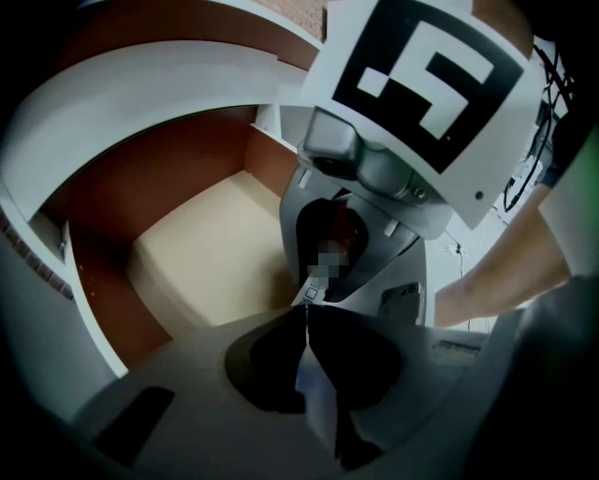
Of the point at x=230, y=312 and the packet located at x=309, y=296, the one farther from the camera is the point at x=230, y=312.
